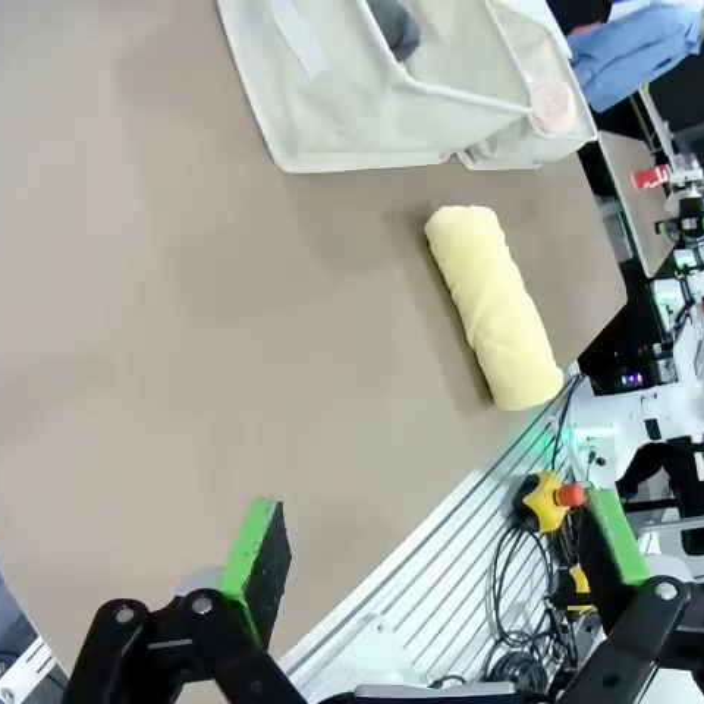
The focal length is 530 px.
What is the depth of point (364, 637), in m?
0.521
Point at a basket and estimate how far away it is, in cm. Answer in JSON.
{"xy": [383, 88], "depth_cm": 34.5}
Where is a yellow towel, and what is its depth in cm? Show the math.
Pixel: (493, 305)
Opposite edges: (453, 206), (535, 405)
Apparent size = √((535 − 453)² + (405 − 206)²) = 215 px
Physical size ≈ 21.8 cm
Distance = focal length × physical size ÷ apparent size = 530 × 21.8 ÷ 215 = 53.7 cm
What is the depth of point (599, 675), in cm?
7.3
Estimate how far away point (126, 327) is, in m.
0.283
